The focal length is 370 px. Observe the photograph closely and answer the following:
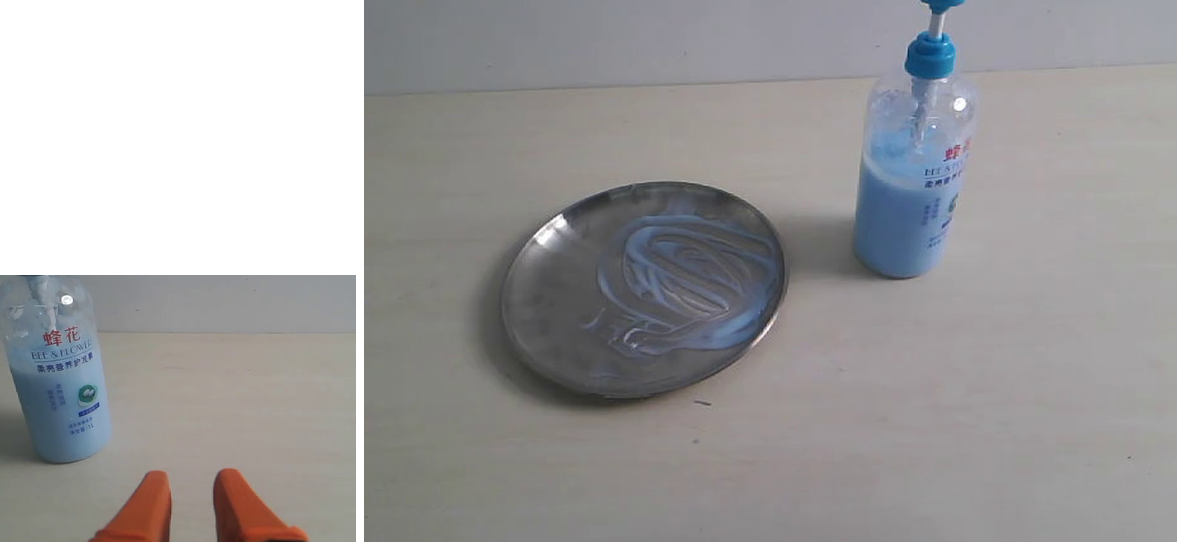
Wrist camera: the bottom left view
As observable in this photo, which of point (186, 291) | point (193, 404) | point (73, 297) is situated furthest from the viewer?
point (186, 291)

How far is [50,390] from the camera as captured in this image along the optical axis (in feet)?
1.125

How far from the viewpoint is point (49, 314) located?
0.313 m

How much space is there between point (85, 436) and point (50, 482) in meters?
0.054

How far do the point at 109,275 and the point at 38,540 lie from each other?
1.503 ft

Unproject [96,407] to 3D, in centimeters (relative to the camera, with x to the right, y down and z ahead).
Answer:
(-8.3, -0.1, 37.9)

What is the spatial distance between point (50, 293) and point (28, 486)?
0.609 feet

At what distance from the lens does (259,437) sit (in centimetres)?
41.8

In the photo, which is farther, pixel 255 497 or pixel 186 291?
pixel 186 291

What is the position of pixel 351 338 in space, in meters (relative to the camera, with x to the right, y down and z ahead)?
(0.305, -0.123, 0.635)

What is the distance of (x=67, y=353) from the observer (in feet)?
1.081

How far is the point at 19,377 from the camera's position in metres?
0.343

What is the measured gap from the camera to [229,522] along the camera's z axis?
0.310ft

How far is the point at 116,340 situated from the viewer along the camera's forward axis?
65.3cm

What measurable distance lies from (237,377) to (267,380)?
1.72 inches

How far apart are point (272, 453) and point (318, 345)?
0.303 m

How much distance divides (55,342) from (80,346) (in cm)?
2.3

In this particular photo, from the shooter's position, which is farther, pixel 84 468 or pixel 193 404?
pixel 193 404

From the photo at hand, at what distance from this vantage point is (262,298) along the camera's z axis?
62.7 centimetres

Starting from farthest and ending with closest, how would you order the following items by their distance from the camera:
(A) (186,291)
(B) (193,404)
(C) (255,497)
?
(A) (186,291)
(B) (193,404)
(C) (255,497)

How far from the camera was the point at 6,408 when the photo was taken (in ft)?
1.584

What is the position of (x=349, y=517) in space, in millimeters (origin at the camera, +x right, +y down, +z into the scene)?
(152, 96, 326)
